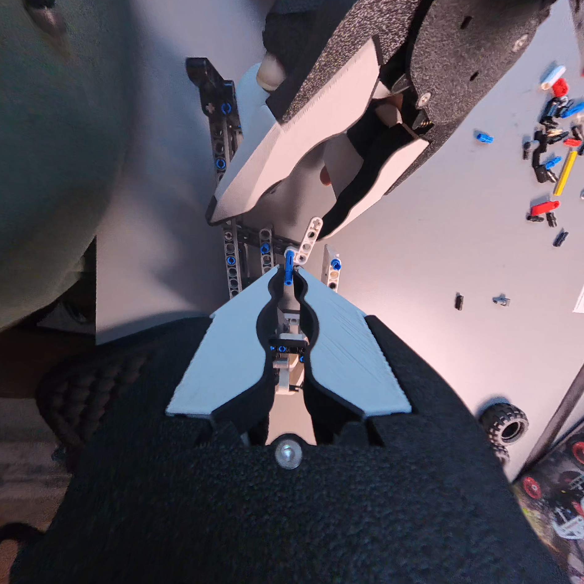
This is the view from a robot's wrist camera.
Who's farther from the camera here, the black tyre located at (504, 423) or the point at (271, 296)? Looks like the black tyre located at (504, 423).
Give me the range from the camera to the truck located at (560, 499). It's 0.342 metres away.
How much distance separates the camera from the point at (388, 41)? I'd say 0.088 metres.
